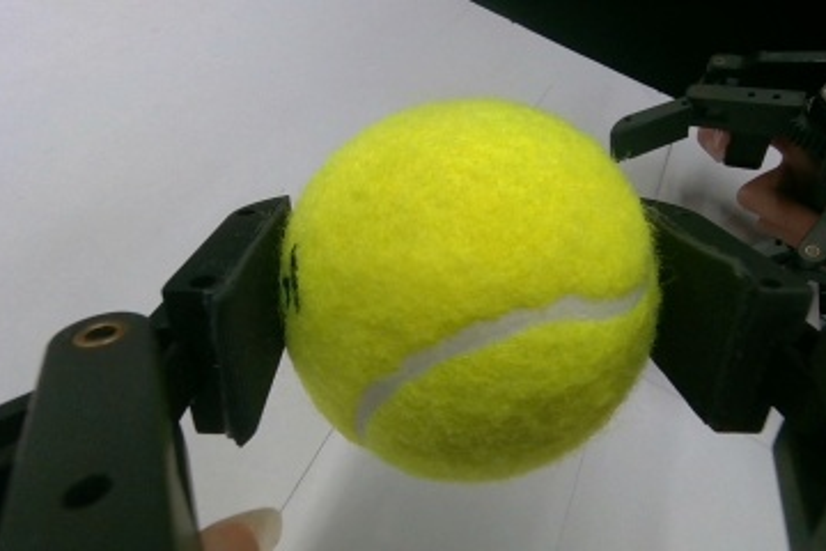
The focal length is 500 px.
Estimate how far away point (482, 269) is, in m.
0.06
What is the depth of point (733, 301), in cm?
7.4
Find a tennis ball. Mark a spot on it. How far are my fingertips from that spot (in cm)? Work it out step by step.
Where the fingertips would meet: pixel (448, 254), depth ≈ 10.8 cm
Tennis ball: pixel (471, 292), depth ≈ 5.7 cm
Ahead = object depth − fingertip depth = 5.7 − 10.8 = -5.1 cm
Right of the fingertips ≈ 0.0 cm
Down from the fingertips ≈ 0.7 cm
Distance = √(ahead² + right² + down²) = √((-5.1)² + 0.0² + 0.7²) = 5.1 cm
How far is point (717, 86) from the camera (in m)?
0.25
